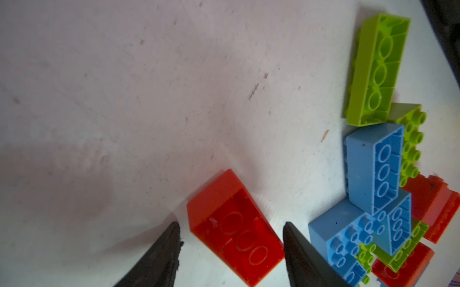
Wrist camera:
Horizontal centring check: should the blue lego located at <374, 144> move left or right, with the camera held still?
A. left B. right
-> A
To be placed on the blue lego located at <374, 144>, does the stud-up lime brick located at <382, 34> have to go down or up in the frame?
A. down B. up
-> A
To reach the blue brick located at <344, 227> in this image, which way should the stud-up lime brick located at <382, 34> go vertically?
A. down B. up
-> A
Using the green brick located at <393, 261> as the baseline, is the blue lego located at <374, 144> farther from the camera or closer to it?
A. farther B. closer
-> B
